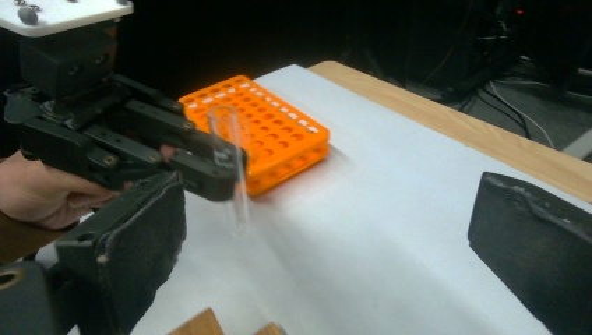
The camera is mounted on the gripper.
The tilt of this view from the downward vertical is 49 degrees.
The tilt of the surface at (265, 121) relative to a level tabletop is 1 degree.
